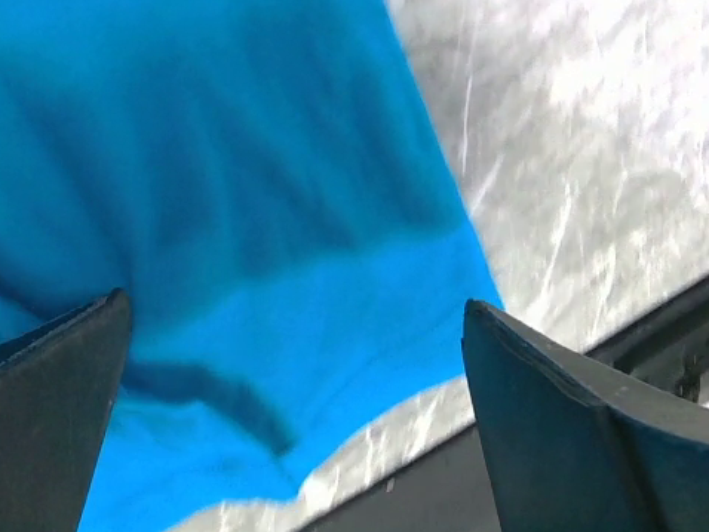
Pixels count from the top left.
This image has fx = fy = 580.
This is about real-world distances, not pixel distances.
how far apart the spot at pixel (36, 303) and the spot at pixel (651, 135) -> About 8.2 inches
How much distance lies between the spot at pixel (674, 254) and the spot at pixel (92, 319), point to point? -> About 9.3 inches
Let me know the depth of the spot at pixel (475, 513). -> About 11.5 inches
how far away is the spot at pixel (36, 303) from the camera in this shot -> About 5.5 inches
